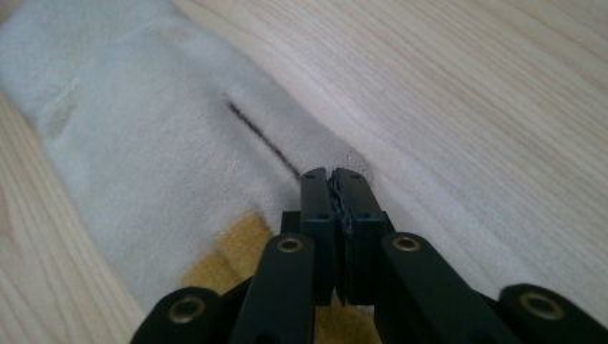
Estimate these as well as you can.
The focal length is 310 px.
Judging by eye, pixel (395, 177) is 12.0 cm from the camera.
Judging by eye, pixel (169, 228) is 9.4 cm from the camera.
Pixel (118, 298) sits 10.9 cm from the camera.
